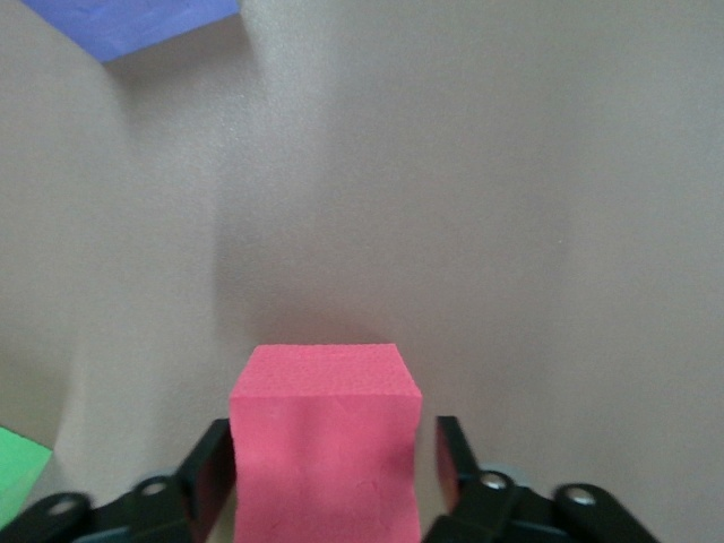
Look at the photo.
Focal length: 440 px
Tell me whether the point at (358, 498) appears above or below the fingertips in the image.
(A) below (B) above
A
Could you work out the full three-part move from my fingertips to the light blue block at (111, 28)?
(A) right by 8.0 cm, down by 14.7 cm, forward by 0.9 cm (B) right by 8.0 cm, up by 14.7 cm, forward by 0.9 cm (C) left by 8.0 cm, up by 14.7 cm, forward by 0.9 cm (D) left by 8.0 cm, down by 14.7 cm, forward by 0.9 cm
C
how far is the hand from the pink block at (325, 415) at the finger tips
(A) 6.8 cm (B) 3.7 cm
B
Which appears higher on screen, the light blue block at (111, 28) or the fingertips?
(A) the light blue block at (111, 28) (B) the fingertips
A
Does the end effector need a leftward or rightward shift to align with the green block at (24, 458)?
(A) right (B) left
B
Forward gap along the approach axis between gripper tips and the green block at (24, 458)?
0.8 cm.
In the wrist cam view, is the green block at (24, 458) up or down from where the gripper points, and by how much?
Down by 1.5 cm.
